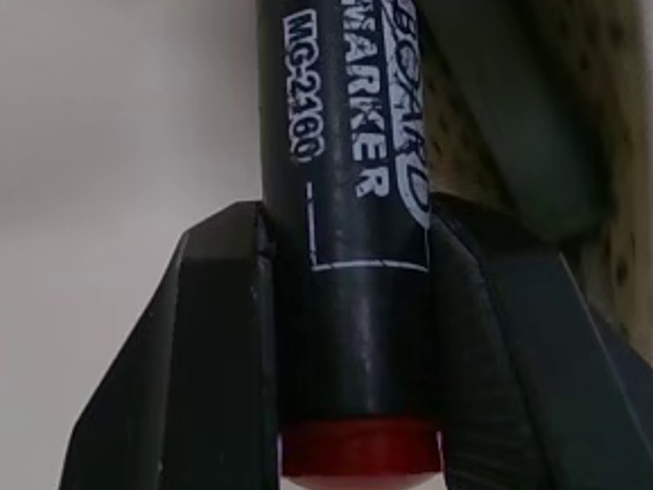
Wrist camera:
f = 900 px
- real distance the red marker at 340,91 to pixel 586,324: 3.6 cm.
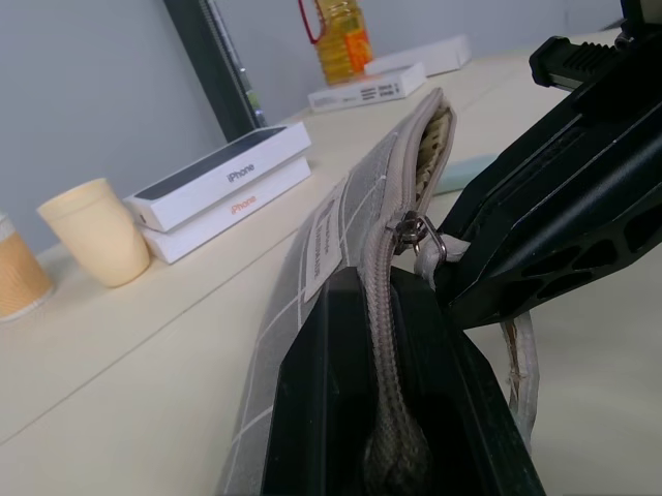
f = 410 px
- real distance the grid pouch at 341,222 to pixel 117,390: 18.4 cm.
